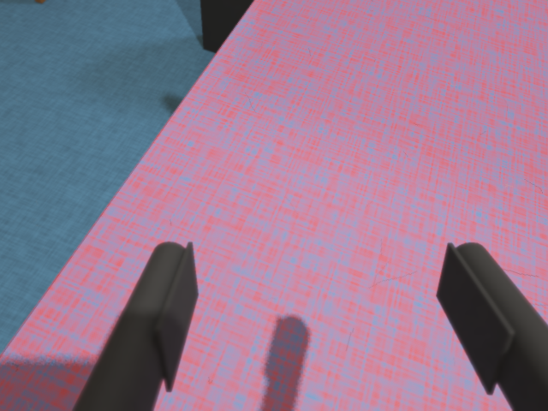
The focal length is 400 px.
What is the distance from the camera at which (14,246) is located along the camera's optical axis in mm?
1116

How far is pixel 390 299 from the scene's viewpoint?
21.4 cm

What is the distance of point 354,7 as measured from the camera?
0.35m

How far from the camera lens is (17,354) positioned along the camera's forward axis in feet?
0.60

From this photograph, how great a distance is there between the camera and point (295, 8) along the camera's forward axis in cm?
34.3

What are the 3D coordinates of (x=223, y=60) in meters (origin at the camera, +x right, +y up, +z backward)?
(-0.037, 0.108, -0.300)

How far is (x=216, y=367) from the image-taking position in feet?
0.62

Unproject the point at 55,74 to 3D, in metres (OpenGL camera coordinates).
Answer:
(-0.794, 0.477, -1.469)

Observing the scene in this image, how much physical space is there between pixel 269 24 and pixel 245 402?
277 mm

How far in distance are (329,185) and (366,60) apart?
0.13 metres

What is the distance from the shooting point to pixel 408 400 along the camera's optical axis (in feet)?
0.62

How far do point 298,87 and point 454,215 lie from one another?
13.7 cm

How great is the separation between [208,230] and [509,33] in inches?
12.47

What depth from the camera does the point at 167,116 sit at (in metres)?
1.41

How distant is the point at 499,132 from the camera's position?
0.29 metres

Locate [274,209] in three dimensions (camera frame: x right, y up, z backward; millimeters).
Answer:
(0, -2, -237)
